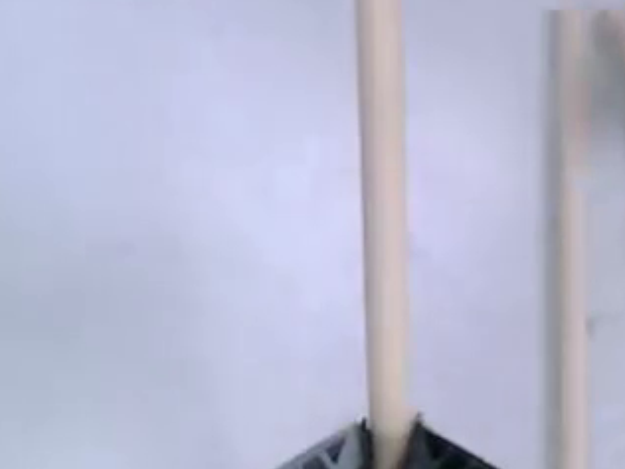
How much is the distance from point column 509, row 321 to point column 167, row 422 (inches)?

about 3.4 inches

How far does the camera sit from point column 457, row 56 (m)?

about 0.200 metres

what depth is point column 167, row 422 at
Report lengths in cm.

about 22.1 centimetres

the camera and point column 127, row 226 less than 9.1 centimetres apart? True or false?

false

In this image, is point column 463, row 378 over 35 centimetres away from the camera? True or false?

false

